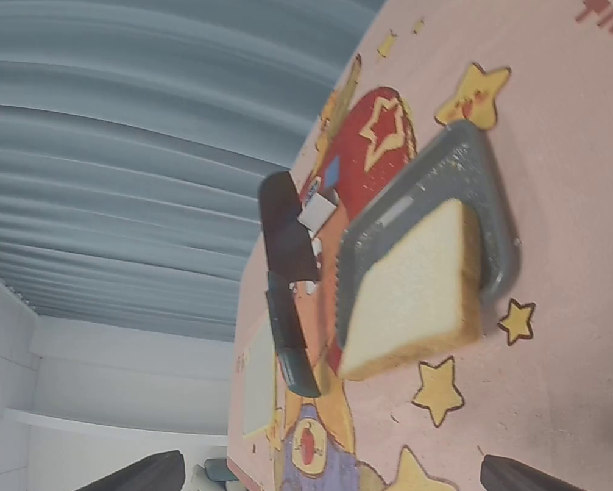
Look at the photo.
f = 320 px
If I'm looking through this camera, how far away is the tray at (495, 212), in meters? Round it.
About 0.13 m.
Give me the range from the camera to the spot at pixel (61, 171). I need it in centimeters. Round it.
The spot at pixel (61, 171) sits about 127 cm away.
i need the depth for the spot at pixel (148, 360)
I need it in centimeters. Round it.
Approximately 342 cm.
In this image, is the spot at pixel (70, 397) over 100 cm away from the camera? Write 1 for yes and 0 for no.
1
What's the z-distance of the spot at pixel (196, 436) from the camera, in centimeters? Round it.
The camera is 294 cm from the spot at pixel (196, 436).
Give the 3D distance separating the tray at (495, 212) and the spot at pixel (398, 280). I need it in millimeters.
Roughly 62 mm.
